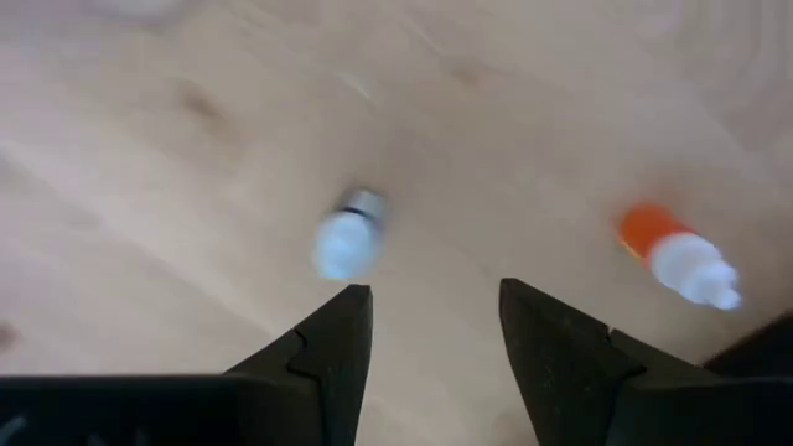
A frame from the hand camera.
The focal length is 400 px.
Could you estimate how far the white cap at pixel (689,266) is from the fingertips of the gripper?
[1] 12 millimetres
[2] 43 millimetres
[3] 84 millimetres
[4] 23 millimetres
[3]
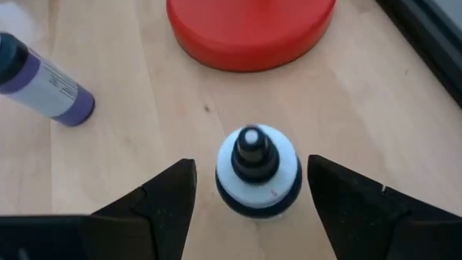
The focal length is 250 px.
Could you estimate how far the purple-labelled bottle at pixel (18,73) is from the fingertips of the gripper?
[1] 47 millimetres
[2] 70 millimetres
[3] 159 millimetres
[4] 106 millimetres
[3]
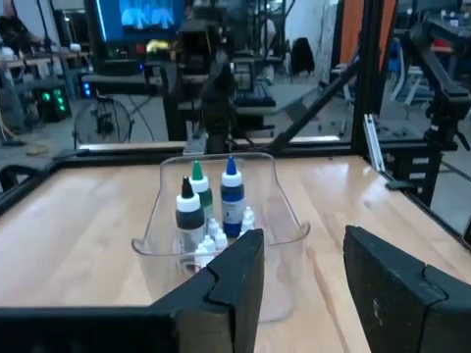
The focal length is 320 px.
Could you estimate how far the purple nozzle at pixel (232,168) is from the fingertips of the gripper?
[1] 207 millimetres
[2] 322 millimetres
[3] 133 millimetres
[2]
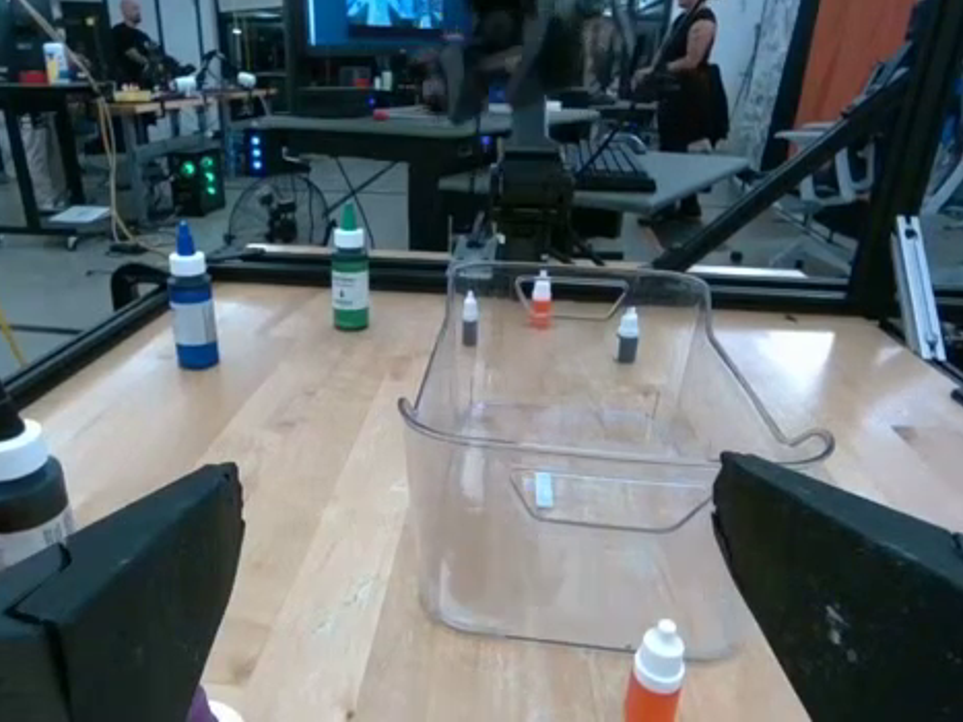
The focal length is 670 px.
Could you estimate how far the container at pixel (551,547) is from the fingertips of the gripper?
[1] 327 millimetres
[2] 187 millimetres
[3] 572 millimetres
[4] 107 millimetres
[2]
